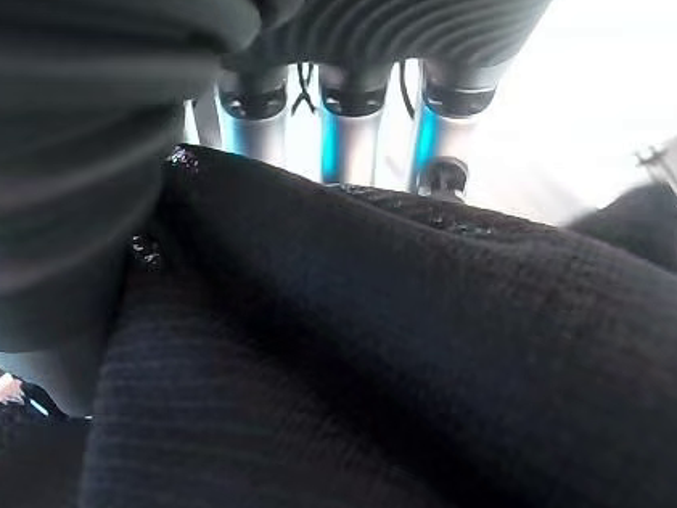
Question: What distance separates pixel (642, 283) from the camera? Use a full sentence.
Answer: The distance from the camera to pixel (642, 283) is 5.9 cm.

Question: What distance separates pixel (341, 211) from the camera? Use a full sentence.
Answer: The distance from the camera to pixel (341, 211) is 6.7 cm.

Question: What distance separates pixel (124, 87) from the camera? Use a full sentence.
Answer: The distance from the camera to pixel (124, 87) is 5.0 cm.

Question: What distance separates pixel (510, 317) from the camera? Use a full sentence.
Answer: The distance from the camera to pixel (510, 317) is 5.5 cm.

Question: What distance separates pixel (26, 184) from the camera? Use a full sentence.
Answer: The distance from the camera to pixel (26, 184) is 4.8 cm.

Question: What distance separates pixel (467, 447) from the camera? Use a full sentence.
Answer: The distance from the camera to pixel (467, 447) is 5.3 cm.

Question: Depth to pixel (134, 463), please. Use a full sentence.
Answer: Looking through the camera, pixel (134, 463) is about 5.5 cm away.

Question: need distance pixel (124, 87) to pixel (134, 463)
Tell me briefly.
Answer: Straight-line distance, pixel (124, 87) to pixel (134, 463): 4.0 cm.

